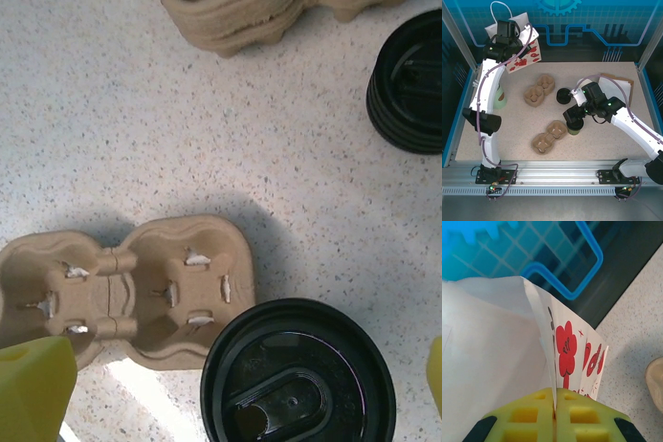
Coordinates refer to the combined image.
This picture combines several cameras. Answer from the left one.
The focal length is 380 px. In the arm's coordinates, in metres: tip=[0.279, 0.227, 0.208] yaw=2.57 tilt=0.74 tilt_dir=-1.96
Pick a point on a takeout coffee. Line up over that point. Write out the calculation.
Takeout coffee: pixel (298, 376)
Where the gripper would land: (278, 338)
Offset right in the picture ≈ 0.008 m
Offset up in the picture ≈ -0.016 m
Picture right, in the arm's axes = (cos(yaw), sin(yaw)) = (cos(2.57), sin(2.57)) = (-0.841, 0.541)
Picture up, in the arm's axes = (-sin(yaw), cos(yaw)) = (-0.541, -0.841)
Move = offset right × picture right + offset up × picture up = 0.008 × (-0.841, 0.541) + (-0.016) × (-0.541, -0.841) = (0.002, 0.018) m
Goal = tip + move = (0.279, 0.227) + (0.002, 0.018) = (0.281, 0.245) m
Distance to move = √(0.002² + 0.018²) = 0.018 m
Lined up to begin with (within 0.02 m)? 0.018 < 0.02, so yes
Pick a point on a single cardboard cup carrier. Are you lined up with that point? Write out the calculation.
Single cardboard cup carrier: pixel (119, 289)
Where the gripper would land: (278, 338)
Offset right in the picture ≈ -0.120 m
Offset up in the picture ≈ 0.030 m
Picture right, in the arm's axes = (cos(yaw), sin(yaw)) = (cos(2.57), sin(2.57)) = (-0.841, 0.541)
Picture up, in the arm's axes = (-sin(yaw), cos(yaw)) = (-0.541, -0.841)
Move = offset right × picture right + offset up × picture up = -0.120 × (-0.841, 0.541) + 0.030 × (-0.541, -0.841) = (0.085, -0.090) m
Goal = tip + move = (0.279, 0.227) + (0.085, -0.090) = (0.364, 0.137) m
Distance to move = √(0.085² + (-0.090)²) = 0.124 m
Lined up (within 0.02 m)? 0.124 ≥ 0.02, so no
